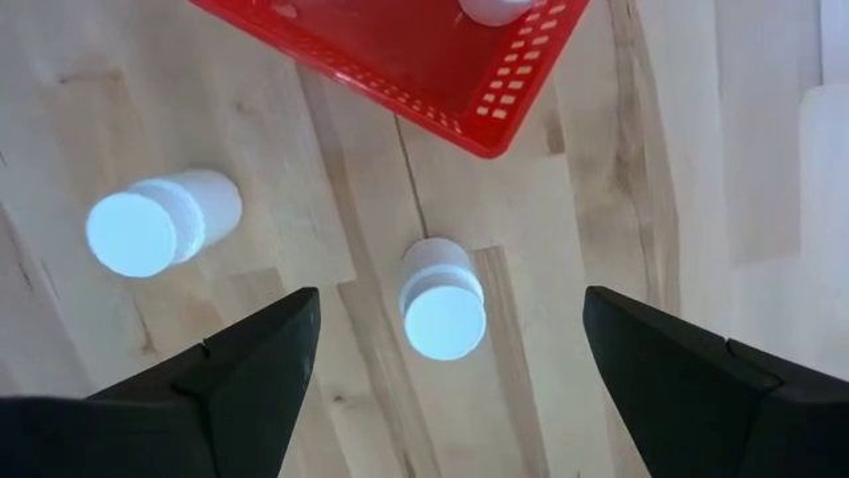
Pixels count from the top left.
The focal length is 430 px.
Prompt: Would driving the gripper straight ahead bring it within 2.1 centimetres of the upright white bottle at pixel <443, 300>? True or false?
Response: false

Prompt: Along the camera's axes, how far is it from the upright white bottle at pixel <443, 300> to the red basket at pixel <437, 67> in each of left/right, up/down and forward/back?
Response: left: 0.1 centimetres, up: 11.5 centimetres, forward: 4.0 centimetres

